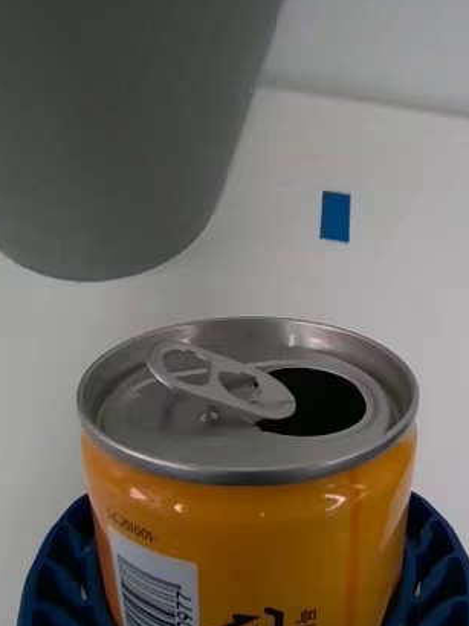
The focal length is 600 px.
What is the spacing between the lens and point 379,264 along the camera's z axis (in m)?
0.373

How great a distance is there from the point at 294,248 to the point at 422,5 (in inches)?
6.66

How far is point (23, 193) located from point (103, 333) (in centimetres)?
10.4

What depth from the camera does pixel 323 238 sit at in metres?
0.376

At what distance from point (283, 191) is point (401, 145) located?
0.097 m

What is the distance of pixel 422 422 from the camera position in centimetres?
33.4

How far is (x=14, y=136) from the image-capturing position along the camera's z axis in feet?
0.698

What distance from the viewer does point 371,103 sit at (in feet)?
1.405

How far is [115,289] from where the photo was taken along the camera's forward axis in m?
0.346

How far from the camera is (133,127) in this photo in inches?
8.72

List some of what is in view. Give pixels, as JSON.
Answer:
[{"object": "can", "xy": [251, 518]}]

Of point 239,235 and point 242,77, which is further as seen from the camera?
point 239,235

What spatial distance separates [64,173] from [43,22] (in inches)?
3.29

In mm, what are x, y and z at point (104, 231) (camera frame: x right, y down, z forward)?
(-63, -40, 293)

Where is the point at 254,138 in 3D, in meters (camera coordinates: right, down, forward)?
(0.013, -0.118, 0.402)

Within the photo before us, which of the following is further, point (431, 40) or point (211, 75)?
point (431, 40)

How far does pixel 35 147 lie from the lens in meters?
0.220

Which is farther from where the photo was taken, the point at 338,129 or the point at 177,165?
the point at 338,129
